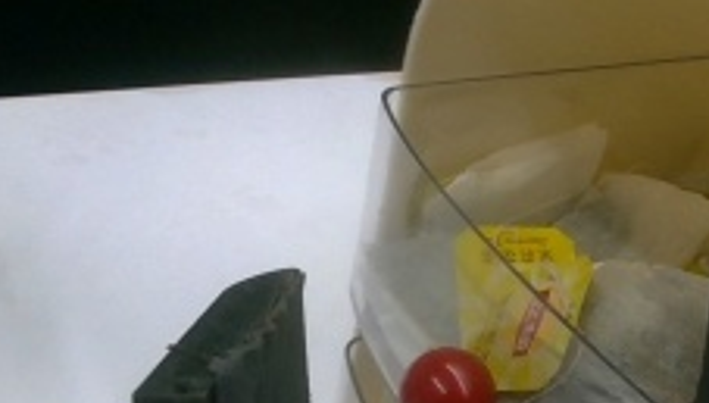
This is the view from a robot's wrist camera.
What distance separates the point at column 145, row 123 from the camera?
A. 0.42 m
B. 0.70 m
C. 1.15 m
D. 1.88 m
A
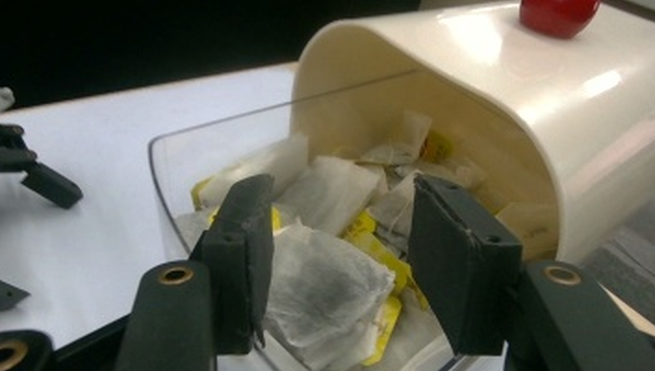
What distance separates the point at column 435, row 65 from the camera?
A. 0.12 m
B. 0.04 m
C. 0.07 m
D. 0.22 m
A
